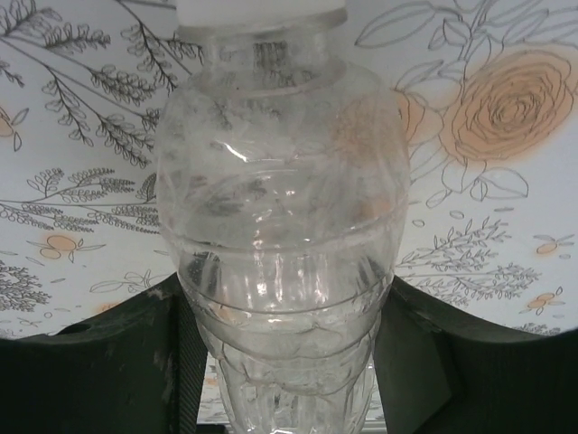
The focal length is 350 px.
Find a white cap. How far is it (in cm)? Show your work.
Location: (205, 14)
Edges: (177, 14), (317, 14)
Size in the image = 317 - 177 = 140 px
True size: about 3.5 cm
Depth = focal length * true size / size in the image = 350 * 3.5 / 140 = 8.8 cm
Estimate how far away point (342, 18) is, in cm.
9.0
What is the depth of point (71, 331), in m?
0.070
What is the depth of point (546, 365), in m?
0.040
